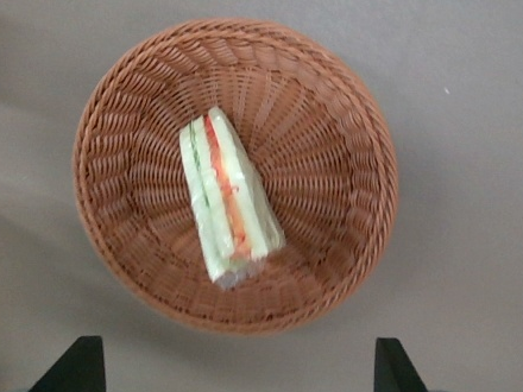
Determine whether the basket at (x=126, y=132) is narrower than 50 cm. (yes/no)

Yes.

